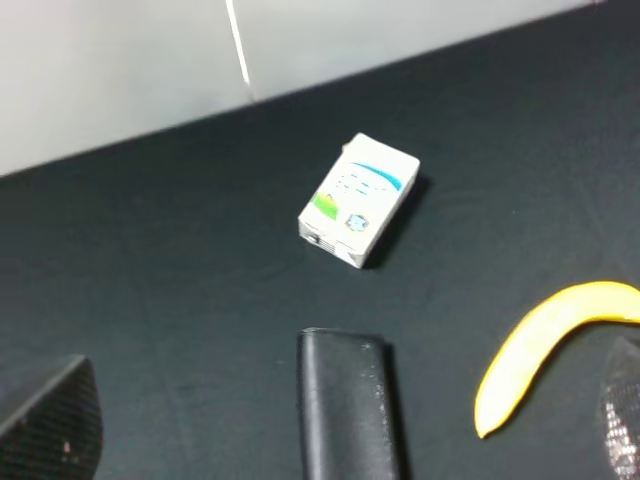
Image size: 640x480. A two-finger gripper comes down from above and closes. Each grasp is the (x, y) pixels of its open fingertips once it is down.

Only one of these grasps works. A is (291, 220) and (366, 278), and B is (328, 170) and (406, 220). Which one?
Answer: B

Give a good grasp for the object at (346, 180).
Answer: [[319, 184], [401, 226]]

